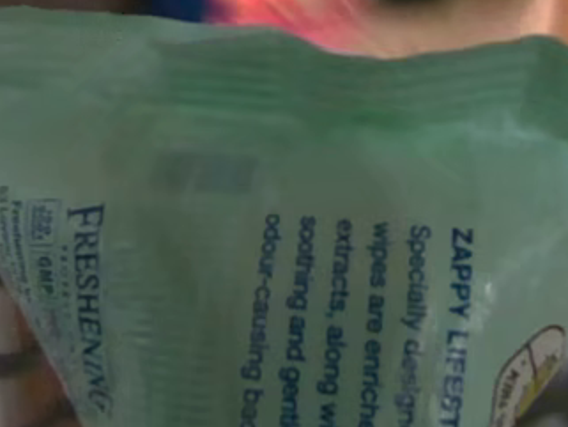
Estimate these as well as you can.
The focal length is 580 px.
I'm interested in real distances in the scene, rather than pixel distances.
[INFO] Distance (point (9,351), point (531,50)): 21 centimetres
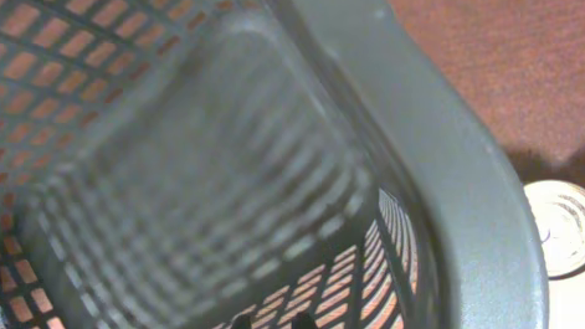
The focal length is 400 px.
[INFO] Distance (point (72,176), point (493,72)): 42 centimetres
